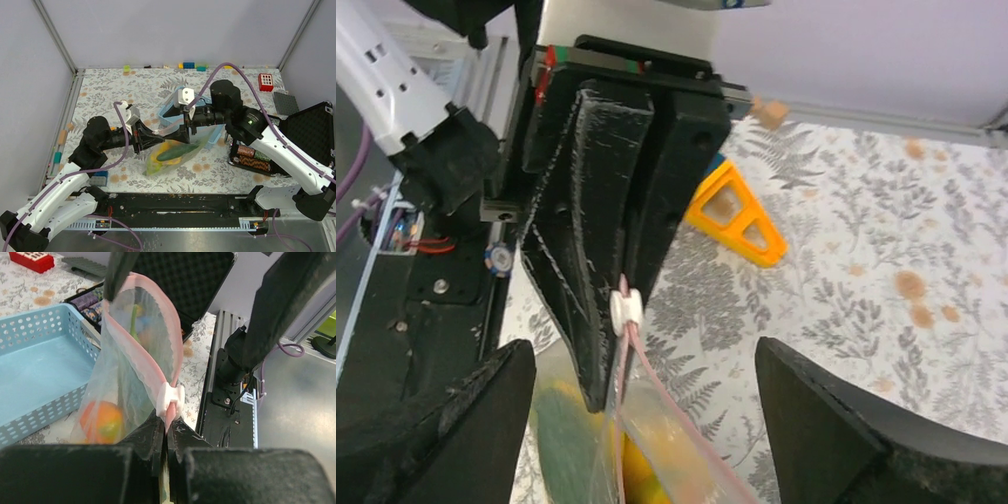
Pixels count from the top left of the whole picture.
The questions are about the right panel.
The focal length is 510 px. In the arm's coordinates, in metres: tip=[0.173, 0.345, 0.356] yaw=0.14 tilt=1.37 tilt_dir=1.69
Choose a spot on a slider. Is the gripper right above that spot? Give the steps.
Slider: pixel (624, 311)
Spot straight below the gripper: (630, 391)
Error right in the picture ≈ -0.005 m
Error up in the picture ≈ 0.022 m
Picture right, in the arm's axes = (cos(yaw), sin(yaw)) = (cos(0.14), sin(0.14)) = (0.990, 0.140)
Picture up, in the arm's axes = (-sin(yaw), cos(yaw)) = (-0.140, 0.990)
Move = error right × picture right + error up × picture up = -0.005 × (0.990, 0.140) + 0.022 × (-0.140, 0.990) = (-0.008, 0.021) m
Target = tip + move = (0.173, 0.345) + (-0.008, 0.021) = (0.165, 0.366) m
Distance to move = √((-0.008)² + 0.021²) = 0.022 m
Lined up (within 0.02 m)? 0.022 ≥ 0.02, so no
